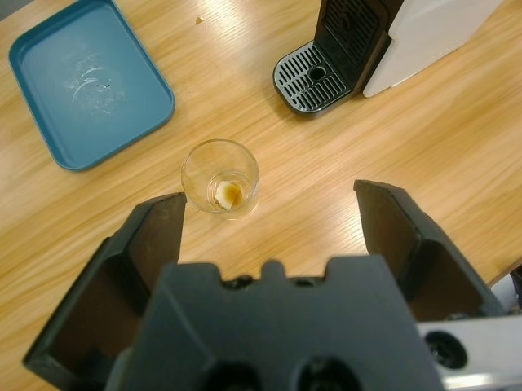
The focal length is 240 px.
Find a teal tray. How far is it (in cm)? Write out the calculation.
Location: (86, 81)
Edge pixels: (32, 115), (144, 48)
Span in pixels = √((144 - 32)² + (115 - 48)²) = 131 px
Physical span ≈ 17.2 cm
Distance = focal length · physical span / span in pixels = 240 · 17.2 / 131 = 31.5 cm
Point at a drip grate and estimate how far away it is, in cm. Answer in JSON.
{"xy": [314, 75], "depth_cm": 29.7}
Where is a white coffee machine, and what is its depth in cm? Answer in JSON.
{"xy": [423, 32], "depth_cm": 22.8}
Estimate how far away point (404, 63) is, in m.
0.272
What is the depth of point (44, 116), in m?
0.315
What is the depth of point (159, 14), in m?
0.337
